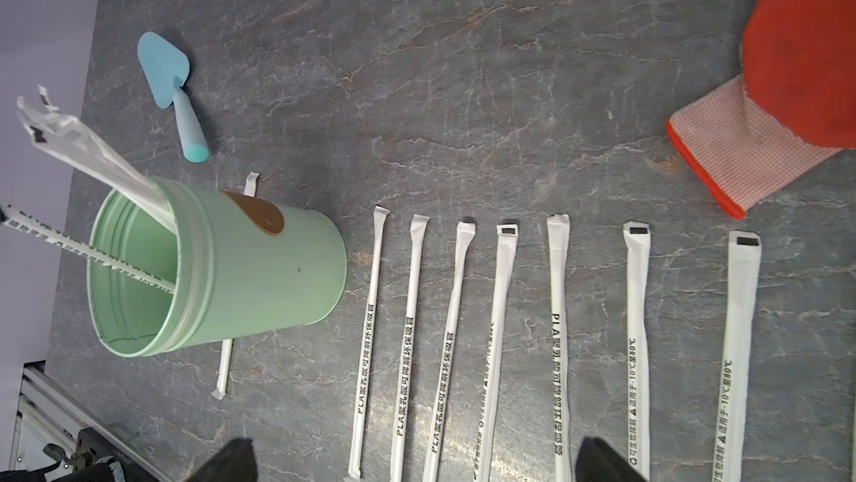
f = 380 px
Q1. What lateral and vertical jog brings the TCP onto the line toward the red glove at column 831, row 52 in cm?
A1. 22 cm right, 9 cm up.

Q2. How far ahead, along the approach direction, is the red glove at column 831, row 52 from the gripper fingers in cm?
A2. About 16 cm.

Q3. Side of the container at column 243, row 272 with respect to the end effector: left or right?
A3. Left.

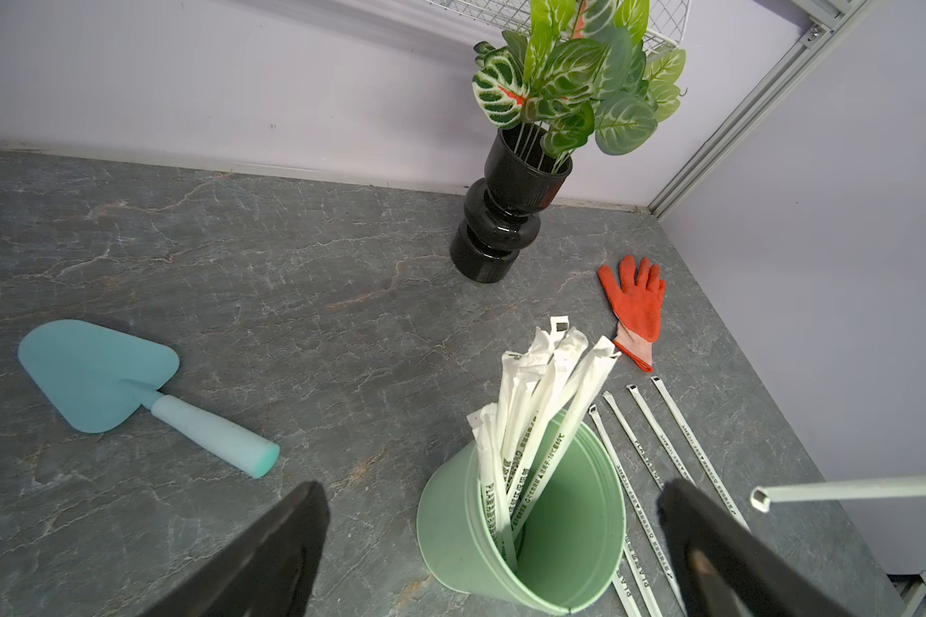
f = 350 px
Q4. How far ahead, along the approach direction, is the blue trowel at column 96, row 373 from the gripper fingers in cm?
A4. About 16 cm.

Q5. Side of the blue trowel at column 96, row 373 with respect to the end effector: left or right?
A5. Left.

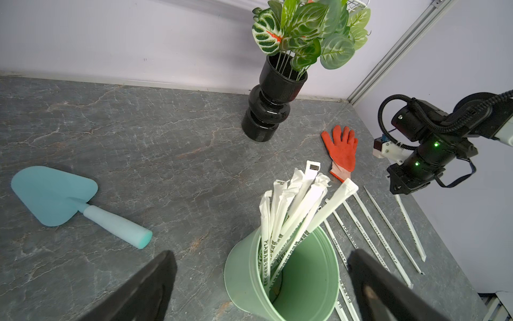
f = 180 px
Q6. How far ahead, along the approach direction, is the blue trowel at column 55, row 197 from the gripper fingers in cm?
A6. About 15 cm.

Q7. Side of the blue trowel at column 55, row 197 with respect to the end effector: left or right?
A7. Left.

